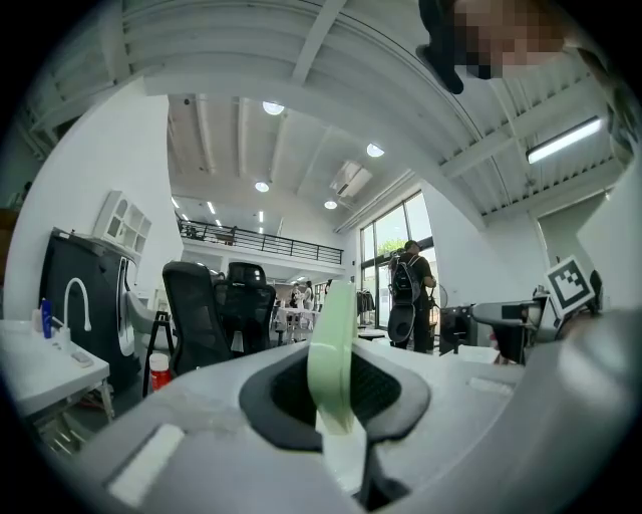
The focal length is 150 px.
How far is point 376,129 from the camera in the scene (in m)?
0.998

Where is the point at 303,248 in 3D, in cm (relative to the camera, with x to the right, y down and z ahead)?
(-91.5, -55.3, 657.4)

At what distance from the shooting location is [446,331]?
2.032 m

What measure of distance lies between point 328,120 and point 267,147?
506.4 cm

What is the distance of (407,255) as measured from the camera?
1682mm

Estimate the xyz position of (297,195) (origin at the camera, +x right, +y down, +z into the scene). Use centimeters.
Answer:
(-123.6, -303.8, 657.8)

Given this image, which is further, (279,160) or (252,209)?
(252,209)

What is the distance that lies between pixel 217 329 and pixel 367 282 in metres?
5.682

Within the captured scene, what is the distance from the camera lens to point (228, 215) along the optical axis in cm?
581.6

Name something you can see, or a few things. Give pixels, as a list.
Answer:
- dish (332, 351)

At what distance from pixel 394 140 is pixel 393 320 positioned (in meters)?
1.863

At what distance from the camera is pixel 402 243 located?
14.581 feet

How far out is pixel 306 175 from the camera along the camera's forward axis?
5431 millimetres

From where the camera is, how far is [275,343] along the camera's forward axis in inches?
48.92

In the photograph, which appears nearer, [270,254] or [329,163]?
[329,163]

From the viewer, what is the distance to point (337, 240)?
24.051 ft

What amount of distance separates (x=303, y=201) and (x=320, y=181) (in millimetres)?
1462
